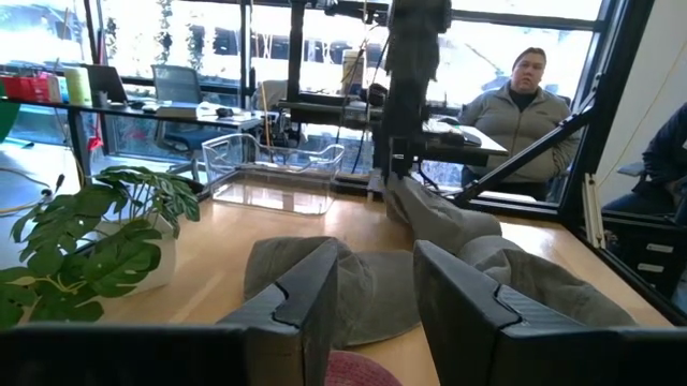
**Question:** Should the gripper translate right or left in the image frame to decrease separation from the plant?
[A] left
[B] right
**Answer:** A

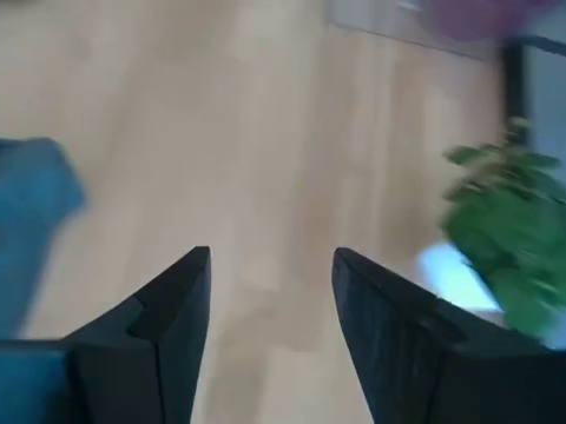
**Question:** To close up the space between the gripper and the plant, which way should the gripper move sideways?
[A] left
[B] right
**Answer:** B

